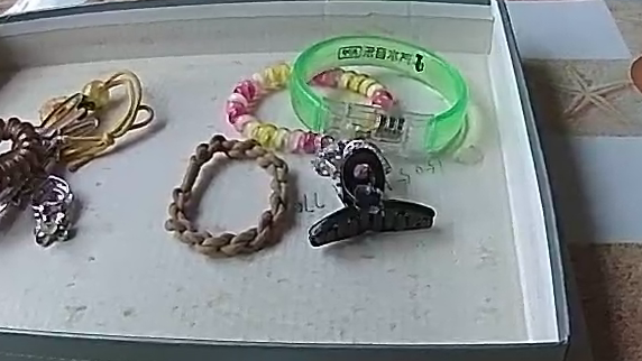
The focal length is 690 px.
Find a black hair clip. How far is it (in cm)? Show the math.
Position in the image: (363, 178)
Edge pixels: (358, 141), (373, 234)
Size in pixels = sqrt((373 - 358)^2 + (234 - 141)^2) = 94 px
Actual size: about 3.4 cm
Distance = focal length * actual size / size in pixels = 690 * 3.4 / 94 = 25.0 cm
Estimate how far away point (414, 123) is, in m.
0.267
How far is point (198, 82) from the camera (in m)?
0.324
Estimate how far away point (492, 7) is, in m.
0.327
